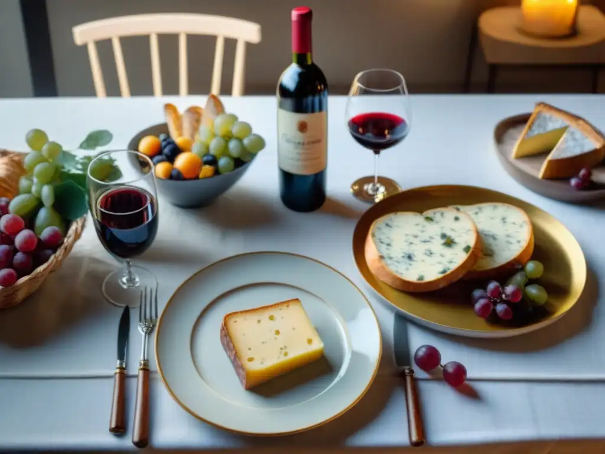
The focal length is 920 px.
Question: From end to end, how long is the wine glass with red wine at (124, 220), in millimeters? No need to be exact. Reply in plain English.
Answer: Around 194 mm long.

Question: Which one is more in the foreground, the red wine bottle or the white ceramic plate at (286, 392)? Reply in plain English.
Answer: I'd say the white ceramic plate.

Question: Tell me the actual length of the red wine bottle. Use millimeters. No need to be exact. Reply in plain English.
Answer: around 273 mm

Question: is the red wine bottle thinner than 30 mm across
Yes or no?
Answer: no

